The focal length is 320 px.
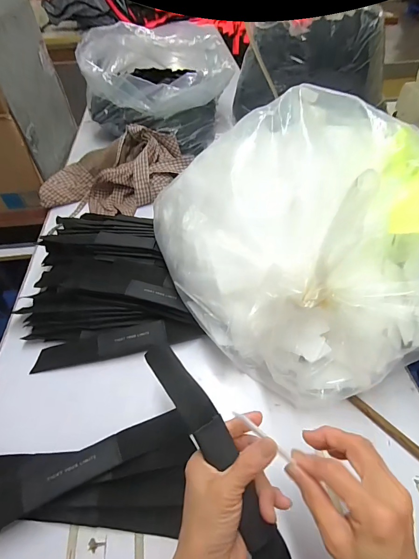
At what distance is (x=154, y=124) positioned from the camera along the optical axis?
0.84m

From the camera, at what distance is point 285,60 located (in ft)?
2.57

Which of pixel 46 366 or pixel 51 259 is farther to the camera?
pixel 51 259

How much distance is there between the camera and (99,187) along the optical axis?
2.453 feet

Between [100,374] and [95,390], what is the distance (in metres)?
0.02

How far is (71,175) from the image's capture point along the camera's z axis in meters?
0.75

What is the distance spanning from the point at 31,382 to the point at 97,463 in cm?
17.4

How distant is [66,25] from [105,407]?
8.280 feet

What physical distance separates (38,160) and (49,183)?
5.1 centimetres

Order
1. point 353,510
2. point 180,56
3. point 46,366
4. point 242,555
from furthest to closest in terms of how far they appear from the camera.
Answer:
point 180,56 > point 46,366 > point 242,555 > point 353,510

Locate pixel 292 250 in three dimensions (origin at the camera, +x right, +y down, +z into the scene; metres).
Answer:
(0.102, -0.035, 0.394)

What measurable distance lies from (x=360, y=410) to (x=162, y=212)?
428 millimetres

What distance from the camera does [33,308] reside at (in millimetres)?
546

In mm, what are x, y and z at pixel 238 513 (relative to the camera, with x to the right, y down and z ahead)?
(24, 189, 259)

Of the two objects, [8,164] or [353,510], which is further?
[8,164]

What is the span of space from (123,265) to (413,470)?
1.631 ft

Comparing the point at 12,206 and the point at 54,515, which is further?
the point at 12,206

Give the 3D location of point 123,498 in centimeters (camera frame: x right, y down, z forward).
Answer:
(-9.7, 24.9, 36.4)

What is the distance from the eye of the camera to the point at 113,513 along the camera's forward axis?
1.183 ft

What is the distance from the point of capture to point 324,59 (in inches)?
29.66

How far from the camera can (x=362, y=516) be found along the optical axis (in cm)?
22.8

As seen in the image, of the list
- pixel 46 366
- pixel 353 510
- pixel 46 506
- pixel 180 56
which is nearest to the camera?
pixel 353 510

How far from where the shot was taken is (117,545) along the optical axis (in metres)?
0.35
